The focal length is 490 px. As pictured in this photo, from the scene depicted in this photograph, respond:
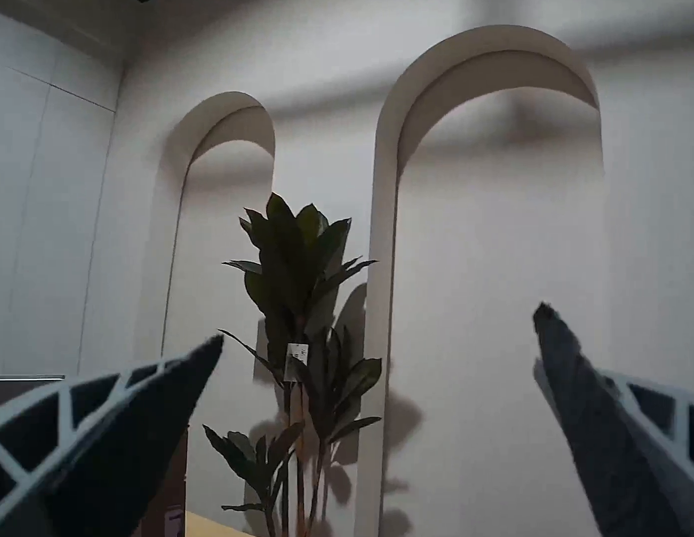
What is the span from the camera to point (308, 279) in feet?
5.402

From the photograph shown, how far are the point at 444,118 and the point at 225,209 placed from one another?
1182 mm

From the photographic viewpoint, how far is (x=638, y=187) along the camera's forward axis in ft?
4.301

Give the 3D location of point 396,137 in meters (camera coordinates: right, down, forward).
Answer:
(0.197, -0.529, 1.937)

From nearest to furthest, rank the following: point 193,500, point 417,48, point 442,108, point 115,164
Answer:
point 417,48 → point 442,108 → point 193,500 → point 115,164

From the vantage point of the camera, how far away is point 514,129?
172.4 cm

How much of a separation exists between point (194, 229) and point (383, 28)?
4.556 ft

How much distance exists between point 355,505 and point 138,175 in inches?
75.98

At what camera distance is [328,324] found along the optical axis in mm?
1782

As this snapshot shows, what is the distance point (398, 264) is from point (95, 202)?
177.5 centimetres

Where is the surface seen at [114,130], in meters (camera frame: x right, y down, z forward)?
(-1.356, -0.784, 2.720)

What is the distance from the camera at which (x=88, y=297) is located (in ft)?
8.485

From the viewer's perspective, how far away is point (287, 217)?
1561mm

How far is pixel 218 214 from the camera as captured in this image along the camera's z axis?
8.048 ft

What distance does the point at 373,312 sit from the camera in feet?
5.819

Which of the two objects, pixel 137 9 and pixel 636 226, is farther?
pixel 137 9

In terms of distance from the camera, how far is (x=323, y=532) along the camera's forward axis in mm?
1681

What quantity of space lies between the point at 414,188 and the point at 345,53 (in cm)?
64.6

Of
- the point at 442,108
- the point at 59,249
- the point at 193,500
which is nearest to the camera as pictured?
the point at 442,108

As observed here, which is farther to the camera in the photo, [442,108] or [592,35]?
[442,108]

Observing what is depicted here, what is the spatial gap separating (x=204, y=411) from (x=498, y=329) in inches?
55.95

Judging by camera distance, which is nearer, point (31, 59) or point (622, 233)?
point (622, 233)

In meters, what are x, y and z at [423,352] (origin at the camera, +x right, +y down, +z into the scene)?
(0.279, 0.319, 1.801)
